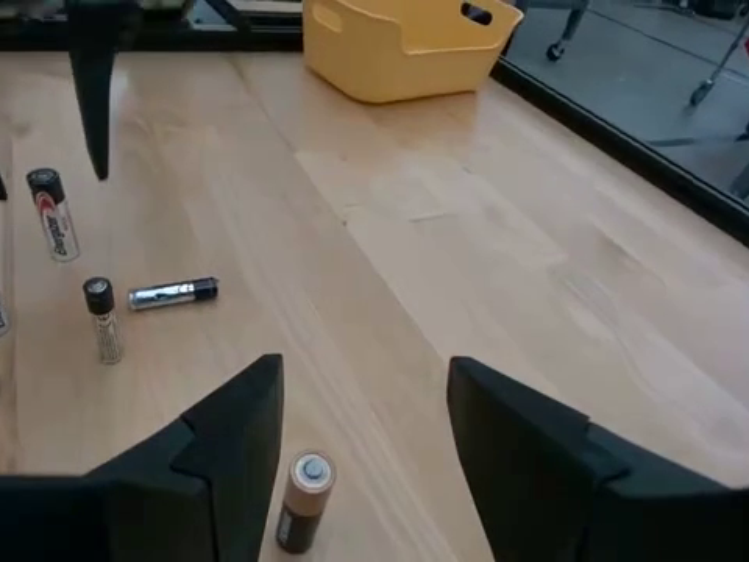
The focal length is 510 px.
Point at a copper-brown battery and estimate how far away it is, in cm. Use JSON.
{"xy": [312, 469], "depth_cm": 14.7}
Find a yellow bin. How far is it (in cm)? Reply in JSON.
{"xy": [397, 49], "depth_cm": 43.0}
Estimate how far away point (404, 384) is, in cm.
23.8
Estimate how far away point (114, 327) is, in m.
0.212
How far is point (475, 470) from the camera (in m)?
0.091
